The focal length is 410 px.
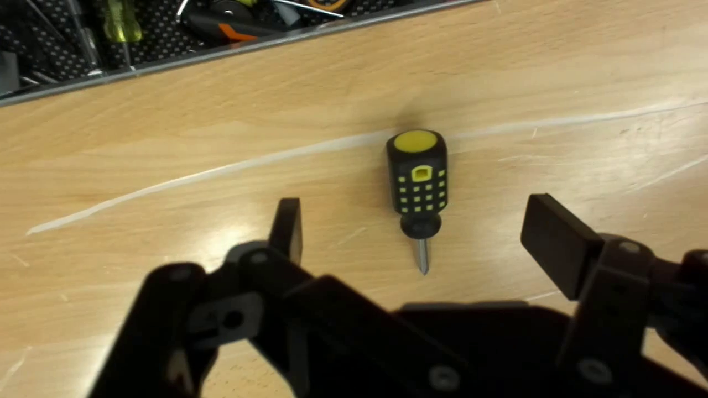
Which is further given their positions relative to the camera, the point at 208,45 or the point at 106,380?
the point at 208,45

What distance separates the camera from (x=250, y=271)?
104mm

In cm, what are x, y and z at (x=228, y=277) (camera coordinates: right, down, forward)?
(-3.4, 2.1, 10.9)

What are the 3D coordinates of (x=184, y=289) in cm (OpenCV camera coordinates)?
(-4.1, 2.1, 9.6)

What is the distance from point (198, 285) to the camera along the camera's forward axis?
10.1cm

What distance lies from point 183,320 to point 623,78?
11.43 inches

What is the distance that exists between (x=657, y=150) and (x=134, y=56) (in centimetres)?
39.2

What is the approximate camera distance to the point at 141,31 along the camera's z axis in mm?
312

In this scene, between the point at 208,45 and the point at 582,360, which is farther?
the point at 208,45

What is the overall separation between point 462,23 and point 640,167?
0.536 feet

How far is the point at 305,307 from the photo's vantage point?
0.282 ft

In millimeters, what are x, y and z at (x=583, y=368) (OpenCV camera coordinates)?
(39, 29, 69)

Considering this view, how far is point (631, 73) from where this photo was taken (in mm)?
260

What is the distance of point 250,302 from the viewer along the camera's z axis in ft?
0.33

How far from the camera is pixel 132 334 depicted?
0.271 ft

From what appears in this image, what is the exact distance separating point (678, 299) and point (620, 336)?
3.8 centimetres

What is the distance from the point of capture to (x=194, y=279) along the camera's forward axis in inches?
3.96

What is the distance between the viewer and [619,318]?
81mm

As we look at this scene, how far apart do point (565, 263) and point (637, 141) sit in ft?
0.66

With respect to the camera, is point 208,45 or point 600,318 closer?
point 600,318

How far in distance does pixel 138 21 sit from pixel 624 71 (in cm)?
34.6
